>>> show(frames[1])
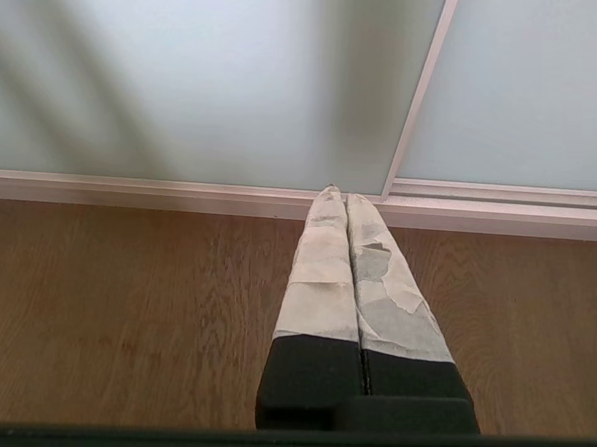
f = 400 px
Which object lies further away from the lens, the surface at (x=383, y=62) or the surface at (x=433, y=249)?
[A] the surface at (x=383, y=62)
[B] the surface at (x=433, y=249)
B
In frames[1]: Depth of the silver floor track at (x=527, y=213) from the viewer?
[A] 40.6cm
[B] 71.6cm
B
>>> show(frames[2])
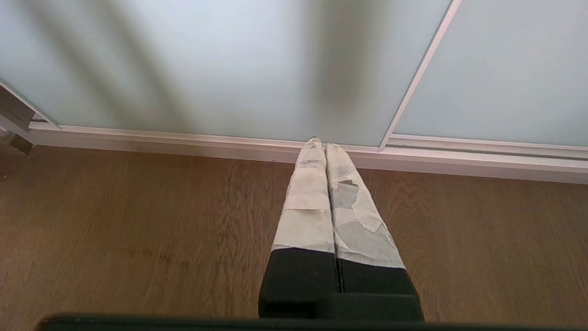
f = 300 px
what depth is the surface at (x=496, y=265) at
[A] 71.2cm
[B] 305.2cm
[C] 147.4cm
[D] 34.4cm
A
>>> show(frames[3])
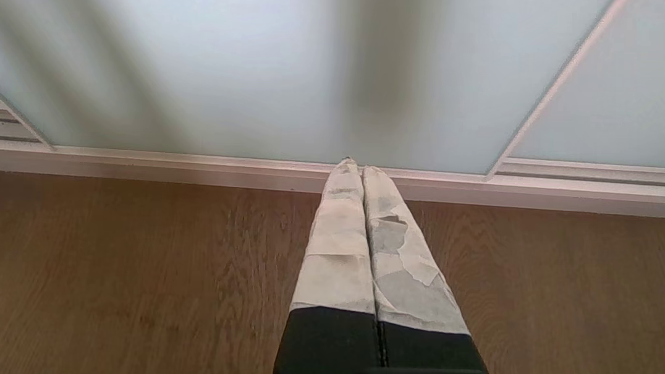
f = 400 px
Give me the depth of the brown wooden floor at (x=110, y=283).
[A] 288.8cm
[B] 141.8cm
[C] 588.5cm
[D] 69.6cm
D
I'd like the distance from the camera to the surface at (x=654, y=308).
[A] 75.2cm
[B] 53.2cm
A
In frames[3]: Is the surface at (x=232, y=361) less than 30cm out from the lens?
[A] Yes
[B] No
B
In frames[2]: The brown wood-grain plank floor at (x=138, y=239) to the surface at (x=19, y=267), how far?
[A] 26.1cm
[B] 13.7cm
A
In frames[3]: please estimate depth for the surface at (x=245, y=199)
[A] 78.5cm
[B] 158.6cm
A
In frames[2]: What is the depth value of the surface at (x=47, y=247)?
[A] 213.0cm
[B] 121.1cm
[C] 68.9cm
C
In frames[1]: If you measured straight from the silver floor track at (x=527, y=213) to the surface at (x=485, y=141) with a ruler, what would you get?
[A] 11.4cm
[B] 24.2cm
B
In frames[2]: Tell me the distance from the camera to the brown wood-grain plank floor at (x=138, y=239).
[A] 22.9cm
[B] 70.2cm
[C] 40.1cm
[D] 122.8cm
B
